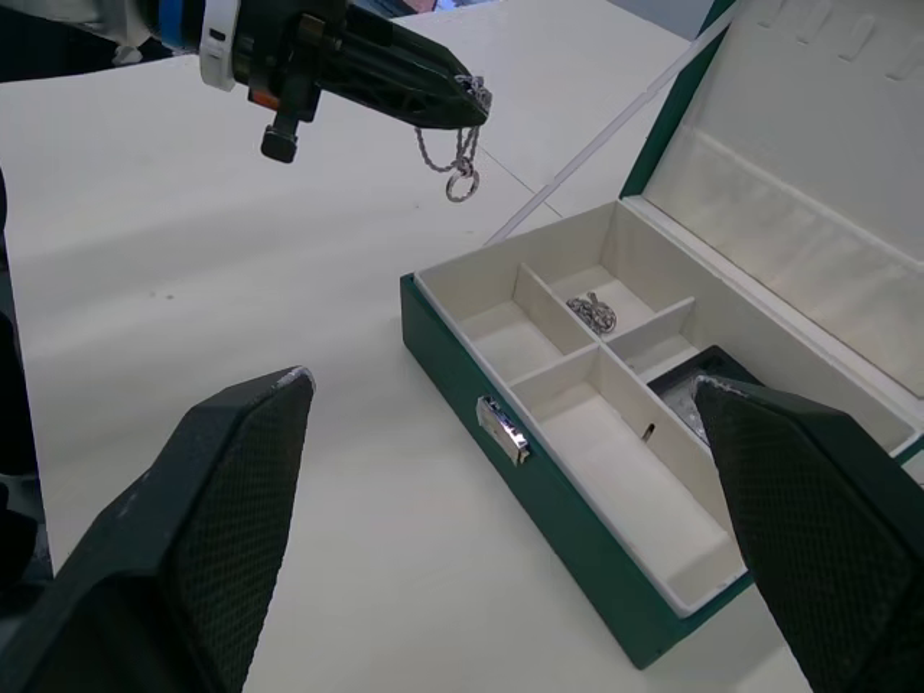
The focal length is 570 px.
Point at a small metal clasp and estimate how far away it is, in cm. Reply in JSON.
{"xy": [495, 422], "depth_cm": 26.8}
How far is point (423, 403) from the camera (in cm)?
33.4
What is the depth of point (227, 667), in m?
0.07
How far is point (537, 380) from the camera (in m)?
0.31
